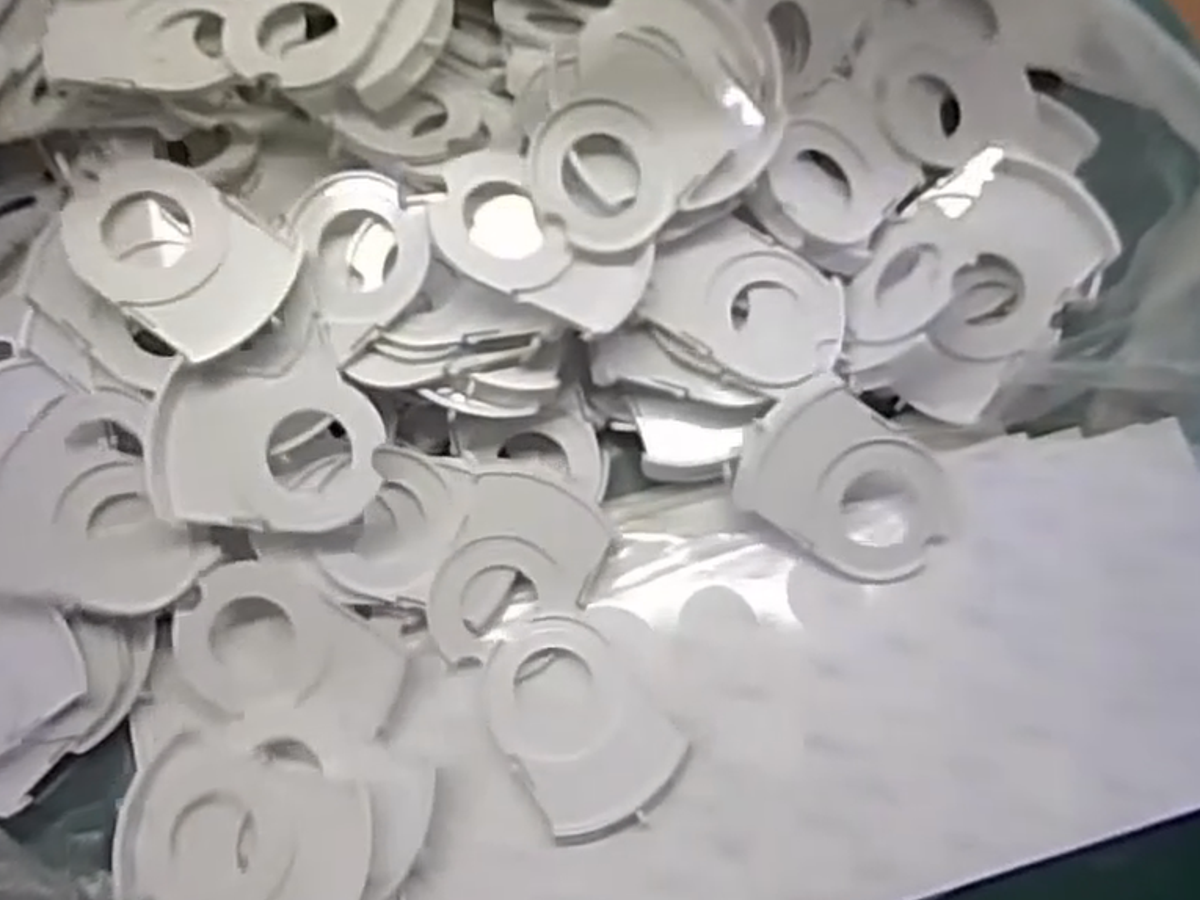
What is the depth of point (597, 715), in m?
0.380
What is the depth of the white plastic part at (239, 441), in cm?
36.8
